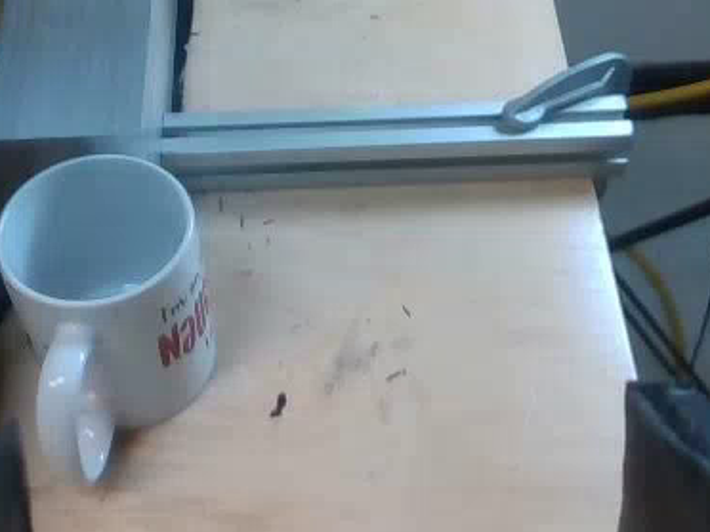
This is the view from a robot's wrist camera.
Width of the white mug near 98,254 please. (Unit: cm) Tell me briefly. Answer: 7.3 cm, roughly.
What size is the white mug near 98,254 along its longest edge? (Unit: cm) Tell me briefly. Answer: Around 12.1 cm, longest side.
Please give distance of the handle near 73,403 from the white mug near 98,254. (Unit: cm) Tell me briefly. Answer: My estimate is 10.3 cm.
